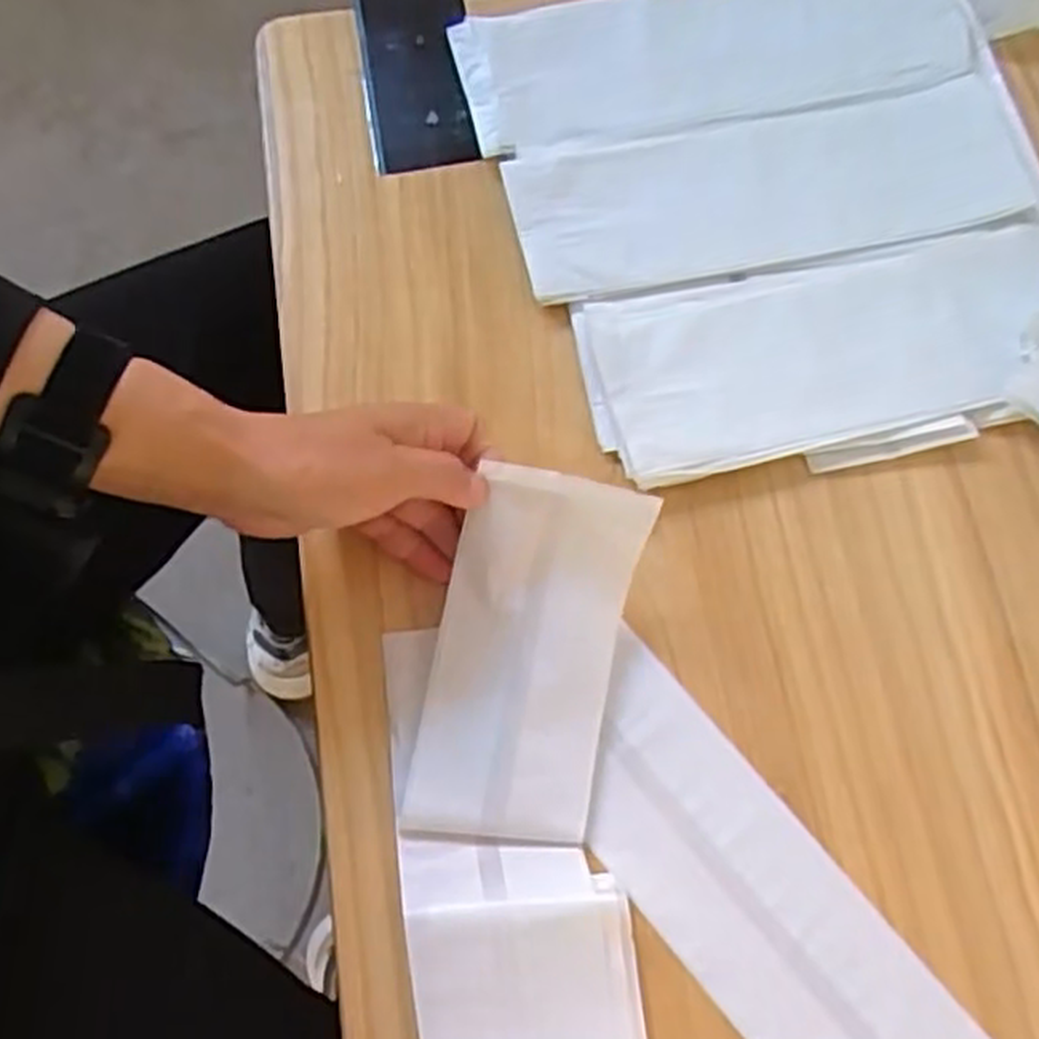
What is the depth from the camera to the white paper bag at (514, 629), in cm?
39.7
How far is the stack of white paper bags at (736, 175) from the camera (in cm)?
48.1
